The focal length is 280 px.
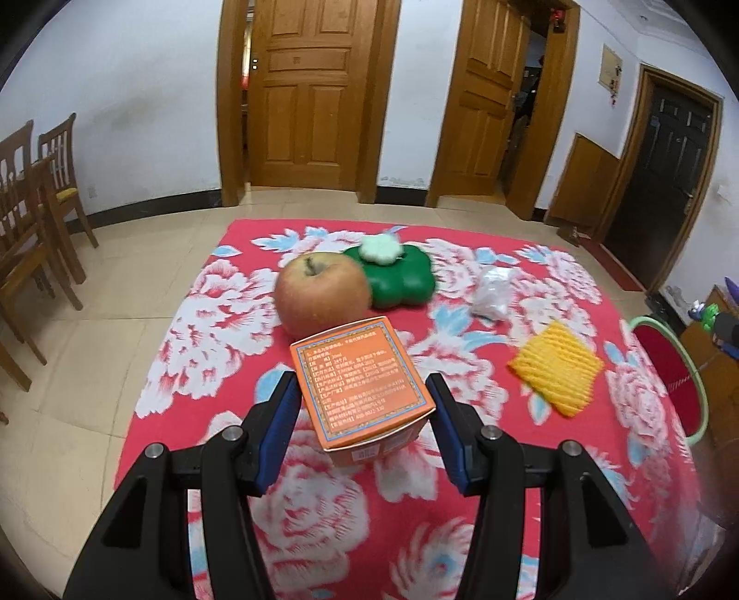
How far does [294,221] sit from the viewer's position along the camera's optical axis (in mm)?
361

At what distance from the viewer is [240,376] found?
0.603 ft

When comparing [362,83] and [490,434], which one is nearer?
[490,434]

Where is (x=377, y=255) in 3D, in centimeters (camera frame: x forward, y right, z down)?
(24.7, 0.9, -4.4)

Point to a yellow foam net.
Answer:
(557, 367)

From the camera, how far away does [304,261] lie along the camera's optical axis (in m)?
0.19

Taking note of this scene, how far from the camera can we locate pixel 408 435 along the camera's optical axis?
0.11 meters

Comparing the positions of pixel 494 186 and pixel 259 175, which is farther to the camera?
pixel 494 186

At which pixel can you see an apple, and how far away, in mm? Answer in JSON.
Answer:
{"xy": [321, 293], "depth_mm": 177}

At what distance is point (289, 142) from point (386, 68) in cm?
82.6

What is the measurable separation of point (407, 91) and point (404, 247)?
5.093 feet

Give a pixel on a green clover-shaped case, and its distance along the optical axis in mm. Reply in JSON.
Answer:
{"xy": [400, 275], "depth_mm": 249}

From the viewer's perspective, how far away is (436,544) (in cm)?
11.3

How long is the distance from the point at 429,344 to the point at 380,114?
1620 mm

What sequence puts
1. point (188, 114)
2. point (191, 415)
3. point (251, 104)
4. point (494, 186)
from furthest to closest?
point (494, 186) → point (251, 104) → point (188, 114) → point (191, 415)

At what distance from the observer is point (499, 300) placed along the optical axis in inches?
9.70

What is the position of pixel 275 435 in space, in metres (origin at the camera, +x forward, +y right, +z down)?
(0.078, -0.028, 0.040)

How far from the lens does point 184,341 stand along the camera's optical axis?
197mm

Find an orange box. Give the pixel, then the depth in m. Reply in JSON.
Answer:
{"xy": [363, 383], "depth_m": 0.103}

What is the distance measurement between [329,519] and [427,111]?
1838mm

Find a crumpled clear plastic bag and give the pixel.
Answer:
(493, 291)

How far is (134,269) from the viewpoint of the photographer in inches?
42.79

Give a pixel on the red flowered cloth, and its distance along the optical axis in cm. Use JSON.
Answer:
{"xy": [324, 508], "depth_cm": 12.7}
